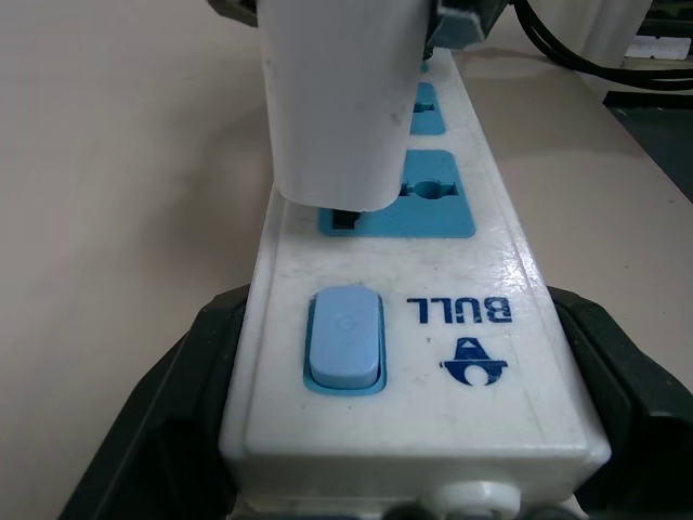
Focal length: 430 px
> Who is nearer to the camera, the spot at (285, 273) or the spot at (91, 264)?
(A) the spot at (91, 264) (B) the spot at (285, 273)
B
> Who is nearer to the camera, the spot at (611, 486) or the spot at (77, 328)?
(A) the spot at (611, 486) (B) the spot at (77, 328)
A
> Who is nearer to the camera, the spot at (610, 463) or the spot at (85, 352)?
(A) the spot at (610, 463) (B) the spot at (85, 352)
A
> Estimate the distance between the camera and the spot at (456, 171).
(A) 8.7 in (B) 4.0 in (C) 18.6 in (D) 1.9 in
B
> Please give distance of the spot at (610, 463) from the spot at (611, 486).
0.2 in
